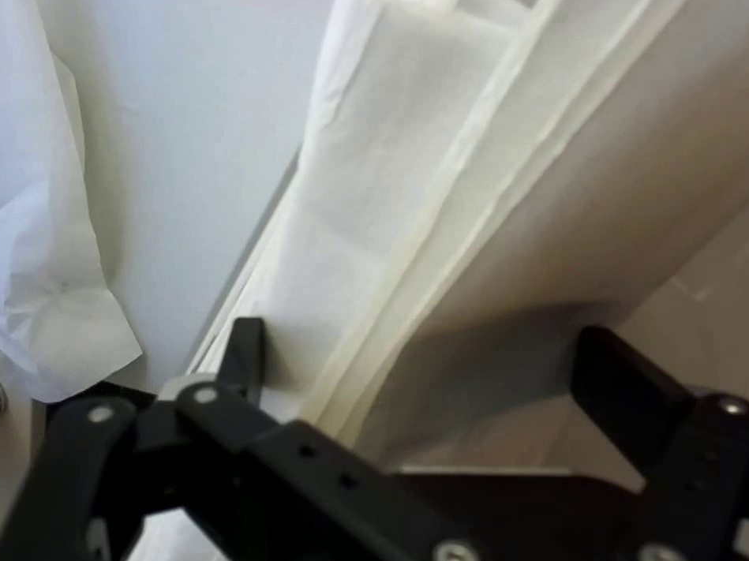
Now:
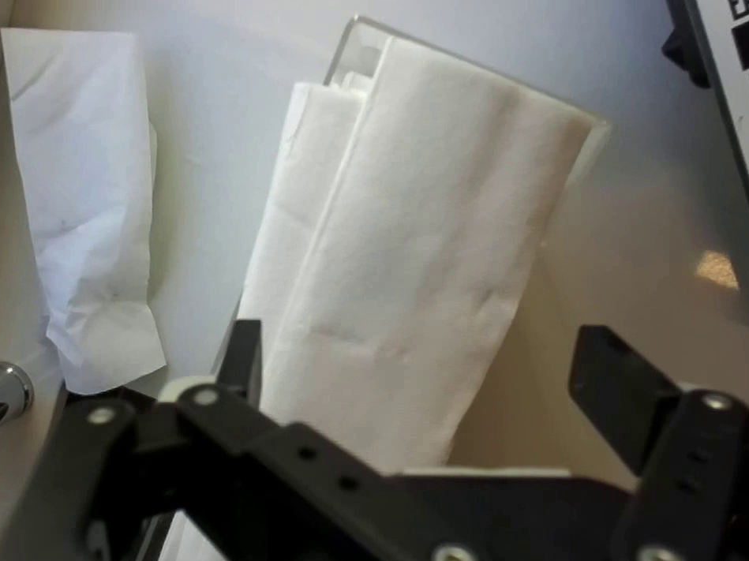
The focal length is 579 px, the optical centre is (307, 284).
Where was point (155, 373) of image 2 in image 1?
[131, 366]
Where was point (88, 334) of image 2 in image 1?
[38, 335]
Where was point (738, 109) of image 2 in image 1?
out of view
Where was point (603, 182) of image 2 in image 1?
hidden
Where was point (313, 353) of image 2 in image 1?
hidden
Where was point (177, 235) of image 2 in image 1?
[127, 203]
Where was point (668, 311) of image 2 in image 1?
out of view
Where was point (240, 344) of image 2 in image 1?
on the gripper
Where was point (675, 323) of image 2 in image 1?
out of view
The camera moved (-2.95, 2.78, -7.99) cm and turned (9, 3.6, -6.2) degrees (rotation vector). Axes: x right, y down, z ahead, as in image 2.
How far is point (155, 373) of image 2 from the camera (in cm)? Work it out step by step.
In image 1: (131, 366)
Lens distortion: small
Without the rotation = (131, 366) rotated by (-9, -3.6, 6.2) degrees = (70, 441)
Parallax in x = 70 − 155 = -85 px
Pixels from centre = 70 − 307 = -237 px
Depth = (focal length × move right − pixels from centre × move ahead) / parallax = (579 × (-2.95) − (-237) × (-7.99)) / (-85) = (-1708.05 − 1893.63) / (-85) = -3601.68 / (-85) = 42.4 cm
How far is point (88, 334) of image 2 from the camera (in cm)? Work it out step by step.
In image 1: (38, 335)
Lens distortion: small
Without the rotation = (38, 335) rotated by (-9, -3.6, 6.2) degrees = (-24, 398)
Parallax in x = -24 − 88 = -112 px
Pixels from centre = -24 − 307 = -331 px
Depth = (focal length × move right − pixels from centre × move ahead) / parallax = (579 × (-2.95) − (-331) × (-7.99)) / (-112) = (-1708.05 − 2644.69) / (-112) = -4352.74 / (-112) = 38.9 cm
